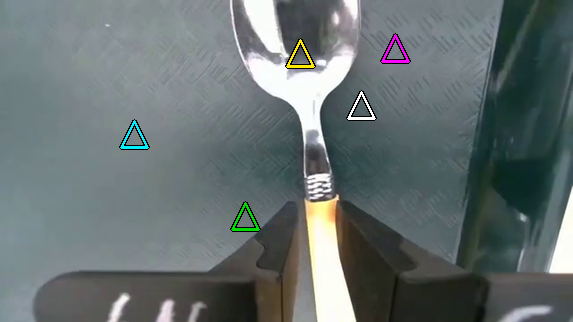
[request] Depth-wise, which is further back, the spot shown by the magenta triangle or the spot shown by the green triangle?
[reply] The spot shown by the green triangle sits farther back.
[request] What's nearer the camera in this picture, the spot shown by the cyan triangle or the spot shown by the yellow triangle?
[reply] the spot shown by the yellow triangle
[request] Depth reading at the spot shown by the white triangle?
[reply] The spot shown by the white triangle sits about 10.0 centimeters away.
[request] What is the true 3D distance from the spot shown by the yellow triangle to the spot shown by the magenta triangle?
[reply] Roughly 3.2 centimeters in a straight line.
